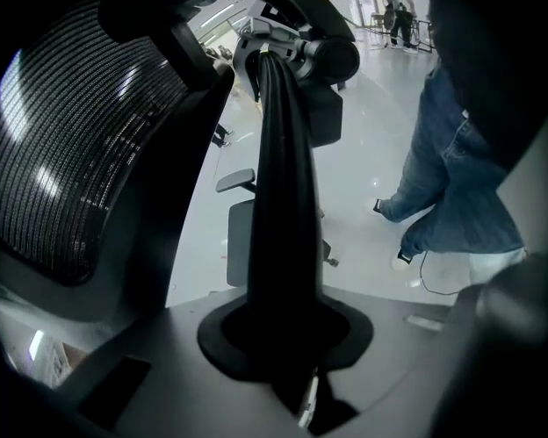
### Which object has the greater depth, the point at x=351, y=262 or the point at x=219, y=210? Answer in a sentence.
The point at x=219, y=210 is the more distant one.

### Which object has the greater depth, the point at x=373, y=254 or the point at x=199, y=236? Answer in a sentence.
The point at x=199, y=236 is the more distant one.

### What's the distance to the point at x=374, y=163 from the camera position? Tell me briefly.
Depth: 0.919m.

### How far is the point at x=199, y=236 from the point at x=219, y=210? Tell me briefly.
Looks like 0.475m.

### Distance from camera to the point at x=340, y=208: does it exceed 0.5m? Yes or no?
Yes.

### Looking at this photo, what's the depth of the point at x=343, y=162? Answer in a sentence.
The depth is 1.046m.

